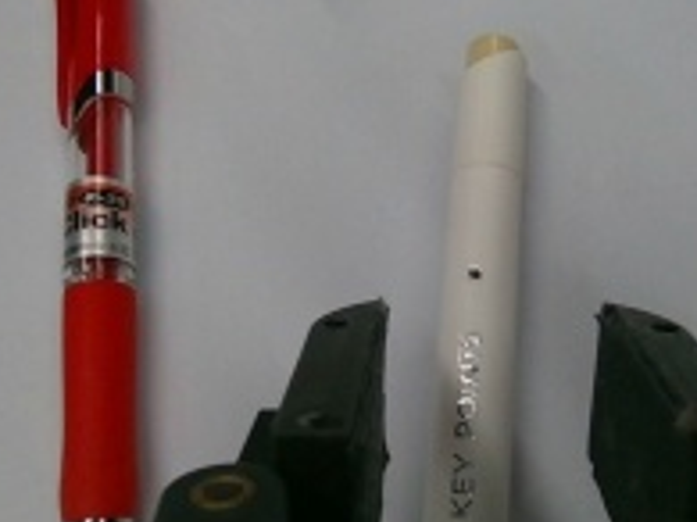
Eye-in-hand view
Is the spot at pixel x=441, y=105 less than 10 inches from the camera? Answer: yes
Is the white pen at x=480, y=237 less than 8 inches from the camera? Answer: yes
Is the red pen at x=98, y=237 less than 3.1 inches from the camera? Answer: no
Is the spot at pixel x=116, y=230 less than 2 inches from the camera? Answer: no
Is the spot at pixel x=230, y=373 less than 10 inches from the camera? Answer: yes
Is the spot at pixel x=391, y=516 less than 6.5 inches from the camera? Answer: yes
